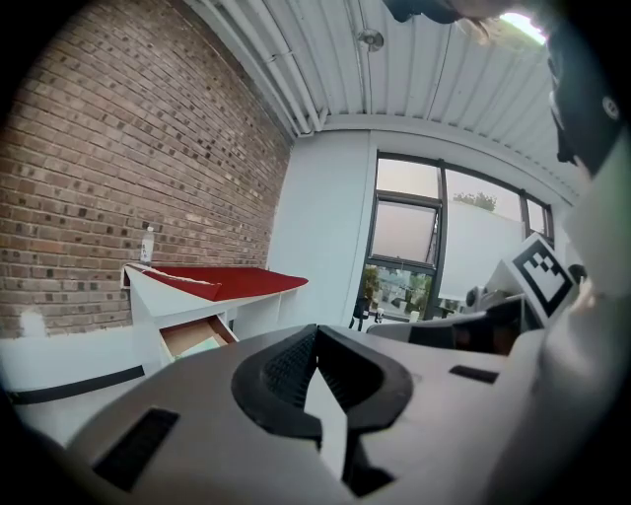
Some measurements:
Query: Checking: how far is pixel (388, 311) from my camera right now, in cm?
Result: approximately 168.7 cm
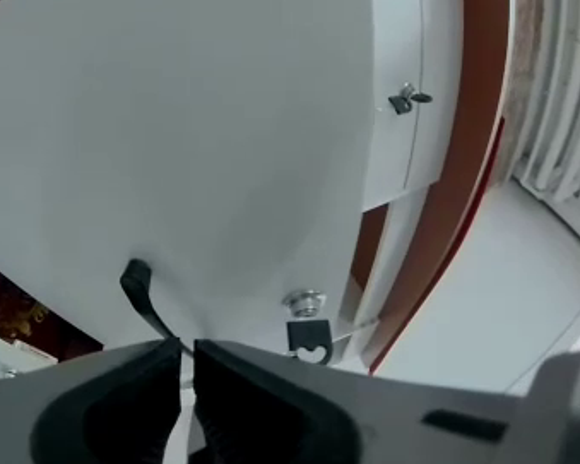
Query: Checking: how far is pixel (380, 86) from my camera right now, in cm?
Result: approximately 26.6 cm
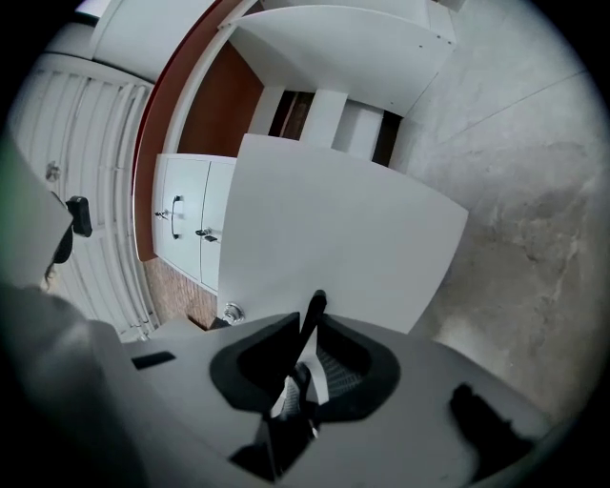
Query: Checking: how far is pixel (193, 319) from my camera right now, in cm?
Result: approximately 135.9 cm
